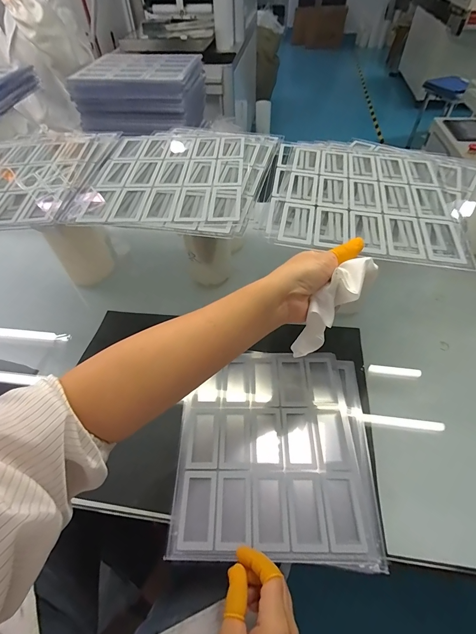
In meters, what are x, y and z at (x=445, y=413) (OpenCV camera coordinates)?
(0.455, 0.212, 0.672)

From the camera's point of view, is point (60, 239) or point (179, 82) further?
point (179, 82)

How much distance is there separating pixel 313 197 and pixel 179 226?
191 millimetres

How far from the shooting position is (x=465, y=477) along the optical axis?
0.601 metres

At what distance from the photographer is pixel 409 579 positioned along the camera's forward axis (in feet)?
3.326

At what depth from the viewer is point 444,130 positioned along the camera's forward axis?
1.345 metres

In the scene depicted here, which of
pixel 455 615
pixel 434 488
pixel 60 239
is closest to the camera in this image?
pixel 60 239

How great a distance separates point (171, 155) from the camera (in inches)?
19.65

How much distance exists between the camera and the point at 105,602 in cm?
77.5

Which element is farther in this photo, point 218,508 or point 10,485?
point 218,508

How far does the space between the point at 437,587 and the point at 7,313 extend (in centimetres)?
160.1

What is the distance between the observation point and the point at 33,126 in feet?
3.612

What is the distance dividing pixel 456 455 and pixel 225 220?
26.02 inches

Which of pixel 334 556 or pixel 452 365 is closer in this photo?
pixel 334 556

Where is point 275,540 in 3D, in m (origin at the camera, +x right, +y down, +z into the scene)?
(0.042, 0.254, 0.348)

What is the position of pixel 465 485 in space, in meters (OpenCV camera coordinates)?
(0.443, 0.329, 0.596)

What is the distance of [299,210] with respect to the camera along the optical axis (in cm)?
40.6

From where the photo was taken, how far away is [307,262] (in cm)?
31.6

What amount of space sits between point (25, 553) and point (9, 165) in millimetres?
569

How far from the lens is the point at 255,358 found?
49.7 cm

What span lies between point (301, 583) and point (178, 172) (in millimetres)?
1400

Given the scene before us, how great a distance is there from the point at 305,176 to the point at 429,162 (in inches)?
8.36

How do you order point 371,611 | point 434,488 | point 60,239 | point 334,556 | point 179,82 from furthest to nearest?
point 371,611 → point 179,82 → point 434,488 → point 60,239 → point 334,556
